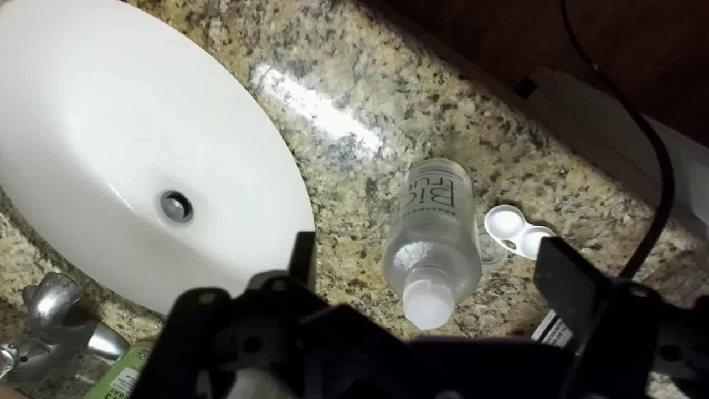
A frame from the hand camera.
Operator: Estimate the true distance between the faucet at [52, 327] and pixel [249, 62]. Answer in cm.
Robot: approx. 36.4 centimetres
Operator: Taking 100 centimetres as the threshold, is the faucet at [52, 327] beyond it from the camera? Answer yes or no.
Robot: no
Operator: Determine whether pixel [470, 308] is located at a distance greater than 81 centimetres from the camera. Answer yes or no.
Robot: no
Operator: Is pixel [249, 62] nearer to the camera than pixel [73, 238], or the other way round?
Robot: pixel [249, 62]
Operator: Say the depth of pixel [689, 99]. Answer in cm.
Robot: approx. 100.1 centimetres
